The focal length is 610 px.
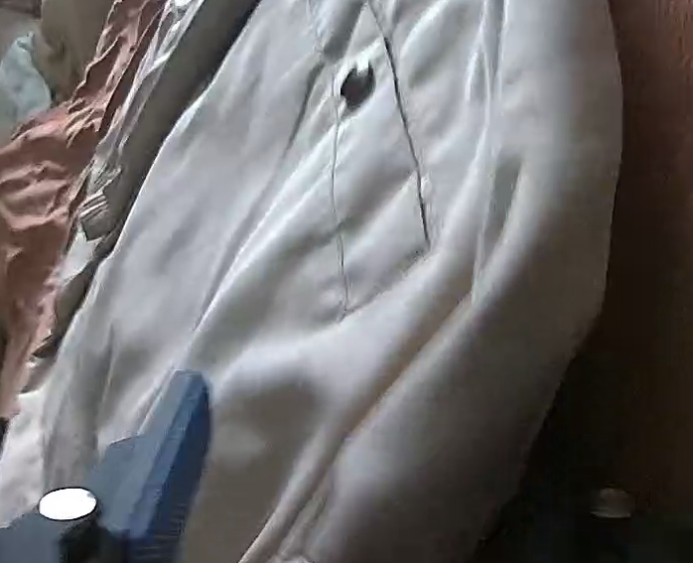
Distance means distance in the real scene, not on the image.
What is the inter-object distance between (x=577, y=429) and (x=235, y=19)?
289 millimetres

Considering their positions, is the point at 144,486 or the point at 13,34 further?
the point at 13,34

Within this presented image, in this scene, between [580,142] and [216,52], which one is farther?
[216,52]

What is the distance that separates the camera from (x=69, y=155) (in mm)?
1033

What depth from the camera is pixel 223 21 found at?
0.324 meters

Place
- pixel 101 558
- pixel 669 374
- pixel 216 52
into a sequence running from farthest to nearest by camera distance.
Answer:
pixel 216 52 → pixel 669 374 → pixel 101 558

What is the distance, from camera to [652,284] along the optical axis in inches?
4.78

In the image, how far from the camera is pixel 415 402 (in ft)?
0.342

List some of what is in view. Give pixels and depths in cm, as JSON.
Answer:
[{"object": "jacket", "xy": [392, 156], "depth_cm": 15.4}]

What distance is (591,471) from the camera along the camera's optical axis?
121 millimetres

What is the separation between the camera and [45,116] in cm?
119.6

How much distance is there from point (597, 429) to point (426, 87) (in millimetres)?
93

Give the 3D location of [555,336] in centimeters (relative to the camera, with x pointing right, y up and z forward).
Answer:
(3.6, -1.0, 10.3)

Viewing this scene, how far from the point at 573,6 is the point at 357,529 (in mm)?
110

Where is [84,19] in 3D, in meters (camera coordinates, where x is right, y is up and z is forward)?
(-0.543, 0.532, 1.104)

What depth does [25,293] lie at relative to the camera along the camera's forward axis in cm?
103.6

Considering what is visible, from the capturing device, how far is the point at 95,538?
8.1cm

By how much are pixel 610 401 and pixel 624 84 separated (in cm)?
7.8
